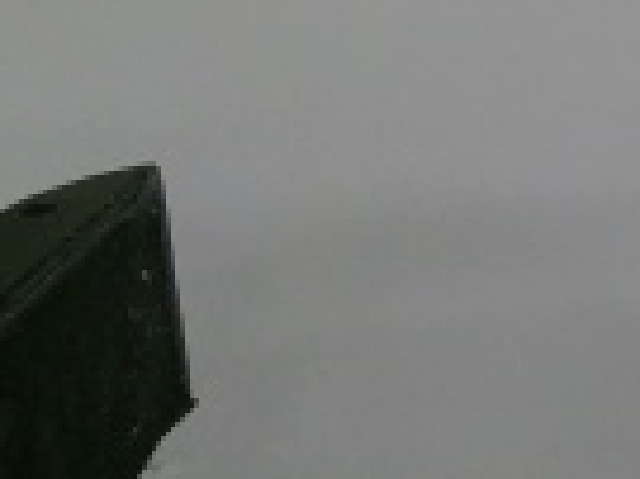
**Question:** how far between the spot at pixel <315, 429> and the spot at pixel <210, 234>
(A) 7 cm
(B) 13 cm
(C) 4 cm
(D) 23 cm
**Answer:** (C)

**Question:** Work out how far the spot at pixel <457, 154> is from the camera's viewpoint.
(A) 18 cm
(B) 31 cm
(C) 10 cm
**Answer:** (A)

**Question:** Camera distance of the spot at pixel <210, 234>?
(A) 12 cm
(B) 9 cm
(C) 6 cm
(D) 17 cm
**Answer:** (D)

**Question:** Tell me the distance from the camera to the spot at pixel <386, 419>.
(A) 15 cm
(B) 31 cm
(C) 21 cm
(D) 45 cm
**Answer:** (A)

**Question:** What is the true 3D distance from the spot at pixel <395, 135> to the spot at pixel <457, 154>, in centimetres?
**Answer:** 1 cm

